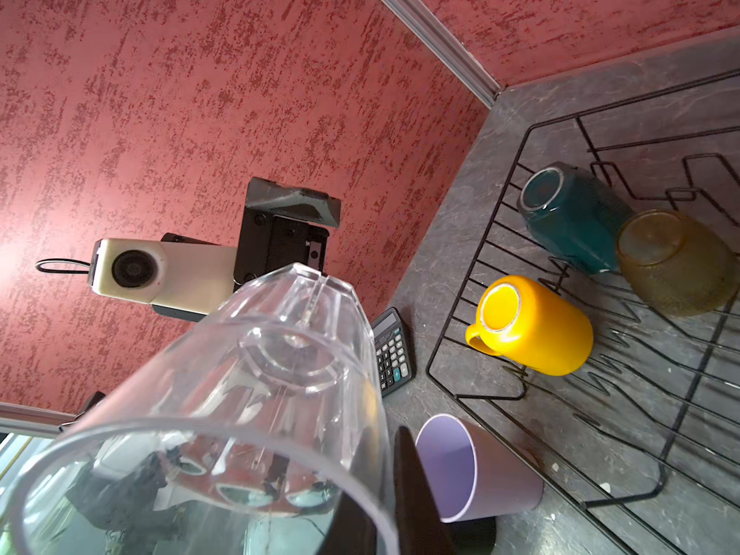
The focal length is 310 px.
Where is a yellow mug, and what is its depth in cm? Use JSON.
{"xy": [528, 326], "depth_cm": 29.5}
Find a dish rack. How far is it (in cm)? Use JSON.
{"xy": [688, 417], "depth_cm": 27.2}
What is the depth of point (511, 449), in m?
0.335
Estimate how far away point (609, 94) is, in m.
0.460
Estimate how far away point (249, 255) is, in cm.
21.8
